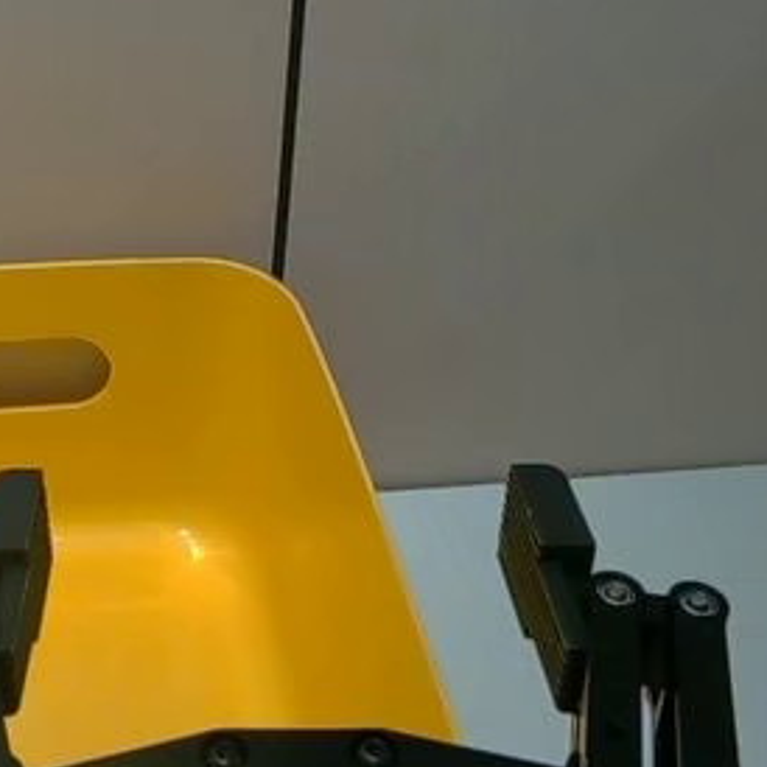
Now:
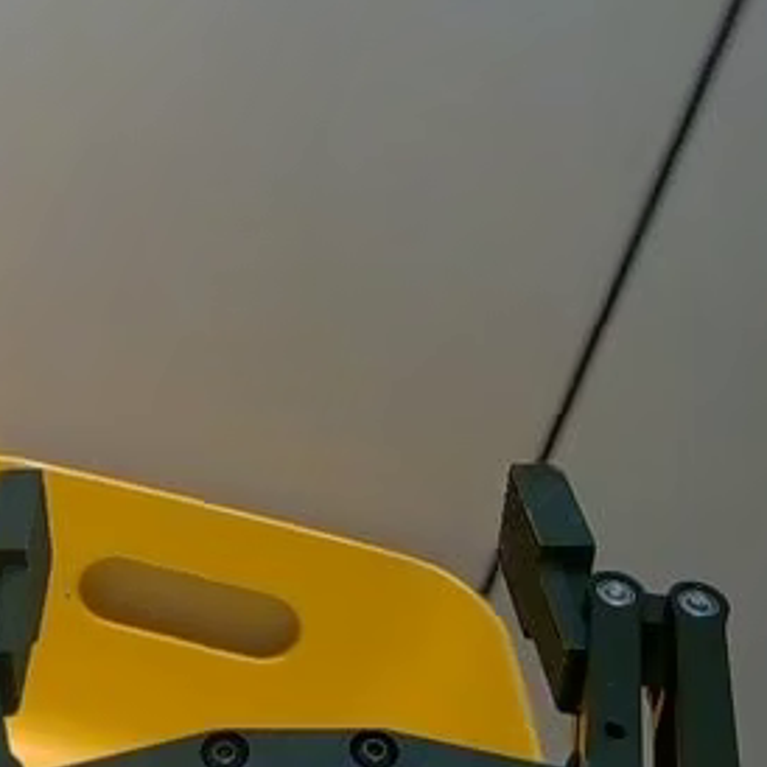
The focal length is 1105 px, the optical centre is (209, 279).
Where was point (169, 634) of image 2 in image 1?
out of view
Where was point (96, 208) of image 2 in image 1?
out of view
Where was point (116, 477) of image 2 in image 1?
out of view
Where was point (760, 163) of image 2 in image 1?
out of view
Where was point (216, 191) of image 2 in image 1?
out of view
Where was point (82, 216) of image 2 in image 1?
out of view
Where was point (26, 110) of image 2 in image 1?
out of view
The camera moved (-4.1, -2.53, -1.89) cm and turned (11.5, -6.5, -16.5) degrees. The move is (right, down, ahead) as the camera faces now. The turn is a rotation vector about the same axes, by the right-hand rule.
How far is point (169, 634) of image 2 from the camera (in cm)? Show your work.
In image 1: out of view, so can't triangulate
Estimated depth ≈ 40.9 cm
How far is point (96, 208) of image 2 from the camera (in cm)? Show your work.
In image 1: out of view, so can't triangulate
Estimated depth ≈ 34.3 cm
